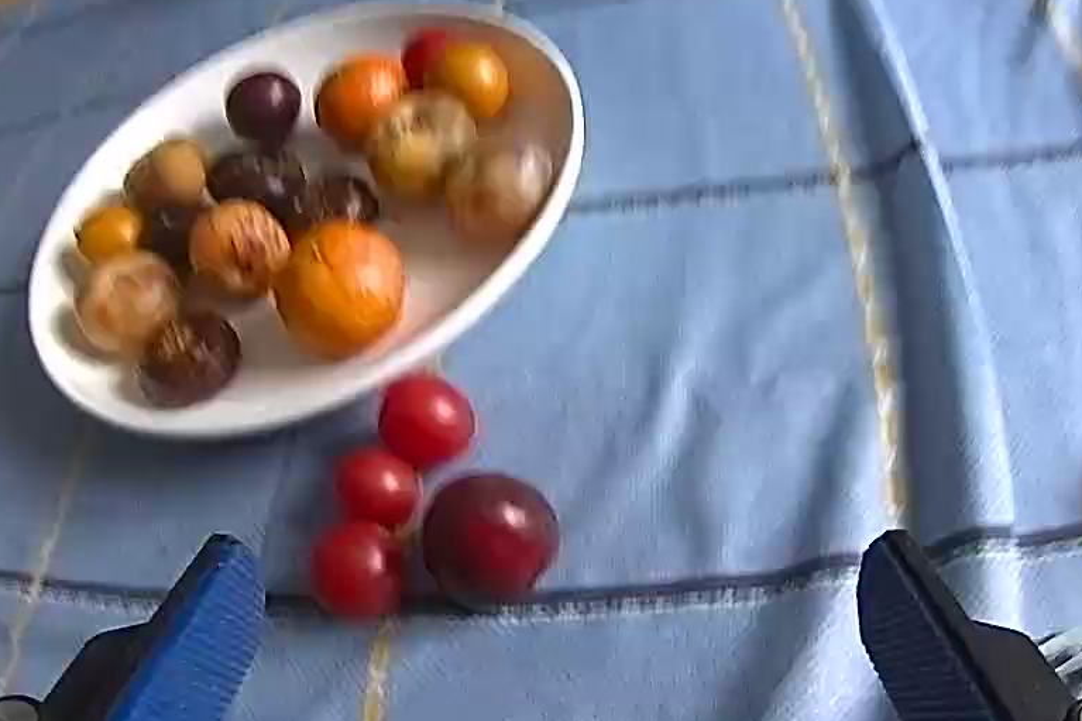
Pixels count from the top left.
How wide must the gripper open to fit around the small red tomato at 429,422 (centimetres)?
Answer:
3.0 cm.
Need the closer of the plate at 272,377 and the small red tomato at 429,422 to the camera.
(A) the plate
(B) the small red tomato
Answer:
B
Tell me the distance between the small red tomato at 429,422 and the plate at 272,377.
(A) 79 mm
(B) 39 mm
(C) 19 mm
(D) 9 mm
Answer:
A
